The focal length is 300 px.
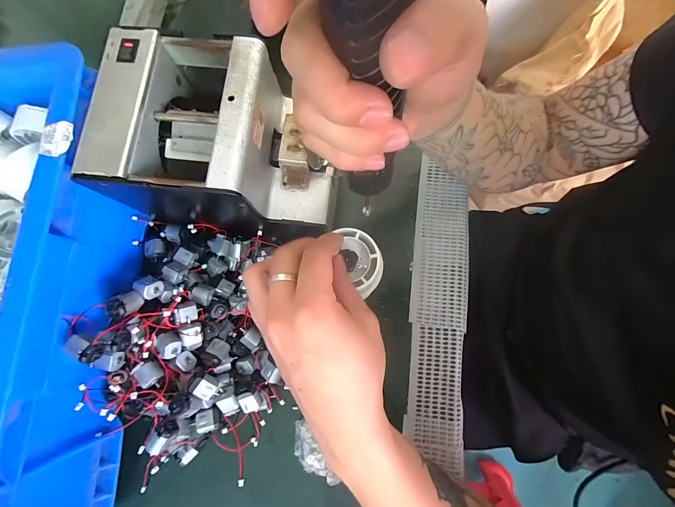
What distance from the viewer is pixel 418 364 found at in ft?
1.040

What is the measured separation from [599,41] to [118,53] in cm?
80.1

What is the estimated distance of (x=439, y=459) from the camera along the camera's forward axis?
29.2 centimetres

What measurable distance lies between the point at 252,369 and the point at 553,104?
15.12 inches

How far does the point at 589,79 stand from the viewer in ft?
0.836

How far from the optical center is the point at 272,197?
27.9 cm

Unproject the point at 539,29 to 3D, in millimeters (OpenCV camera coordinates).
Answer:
(484, -538, 728)

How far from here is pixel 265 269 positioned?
215mm

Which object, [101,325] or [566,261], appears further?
[566,261]

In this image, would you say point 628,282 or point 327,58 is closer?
point 327,58

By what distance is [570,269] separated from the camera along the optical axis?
1.010ft

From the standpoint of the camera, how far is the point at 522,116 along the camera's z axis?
0.266 m

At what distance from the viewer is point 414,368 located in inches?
12.45

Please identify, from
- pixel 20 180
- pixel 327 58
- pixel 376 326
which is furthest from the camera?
pixel 20 180

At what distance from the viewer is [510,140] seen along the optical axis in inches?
10.24

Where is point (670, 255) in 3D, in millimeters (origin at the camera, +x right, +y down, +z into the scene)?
(231, 1, 211)

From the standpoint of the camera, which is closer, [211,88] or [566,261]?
[211,88]

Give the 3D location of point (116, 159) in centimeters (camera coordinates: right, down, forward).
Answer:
(-15.6, -6.6, 21.4)

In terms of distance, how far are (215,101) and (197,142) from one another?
0.265ft

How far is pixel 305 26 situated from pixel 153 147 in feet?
0.604

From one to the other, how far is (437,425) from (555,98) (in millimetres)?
334

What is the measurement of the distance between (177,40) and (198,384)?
0.281 meters

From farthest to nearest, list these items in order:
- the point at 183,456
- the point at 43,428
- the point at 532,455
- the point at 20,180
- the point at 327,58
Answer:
the point at 532,455
the point at 183,456
the point at 20,180
the point at 43,428
the point at 327,58
